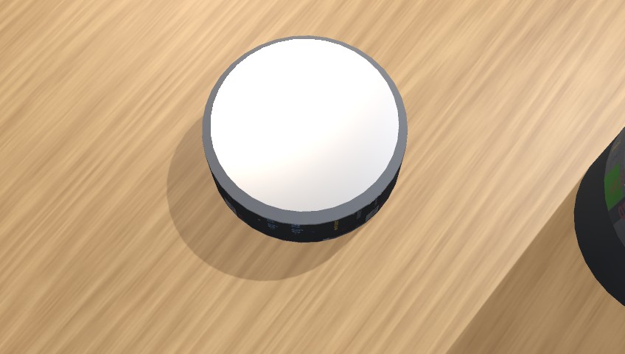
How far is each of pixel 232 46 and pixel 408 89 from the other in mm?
85

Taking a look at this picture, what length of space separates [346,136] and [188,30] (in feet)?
0.35

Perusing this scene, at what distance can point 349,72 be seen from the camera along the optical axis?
0.34m

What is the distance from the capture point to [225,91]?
33.5 centimetres

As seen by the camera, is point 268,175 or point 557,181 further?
point 557,181

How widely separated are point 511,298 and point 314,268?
0.08m

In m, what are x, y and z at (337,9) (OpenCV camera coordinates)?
(0.012, -0.080, 0.389)

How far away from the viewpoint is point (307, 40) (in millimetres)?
343

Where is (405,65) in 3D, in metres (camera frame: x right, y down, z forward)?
(0.044, -0.052, 0.379)

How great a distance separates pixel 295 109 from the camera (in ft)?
1.09

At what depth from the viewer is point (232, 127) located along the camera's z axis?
1.082 ft

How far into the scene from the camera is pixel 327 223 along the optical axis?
12.69 inches

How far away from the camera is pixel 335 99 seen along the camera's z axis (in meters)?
0.33

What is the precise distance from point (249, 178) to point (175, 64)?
8.7 cm

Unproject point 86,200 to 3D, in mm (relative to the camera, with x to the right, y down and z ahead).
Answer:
(-99, 10, 356)

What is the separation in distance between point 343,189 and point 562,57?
135mm

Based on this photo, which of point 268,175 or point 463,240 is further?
point 463,240

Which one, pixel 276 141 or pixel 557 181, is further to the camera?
pixel 557 181

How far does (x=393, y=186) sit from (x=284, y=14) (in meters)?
0.10

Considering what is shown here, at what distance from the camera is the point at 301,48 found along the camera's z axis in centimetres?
34.2

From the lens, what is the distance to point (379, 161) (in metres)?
0.32
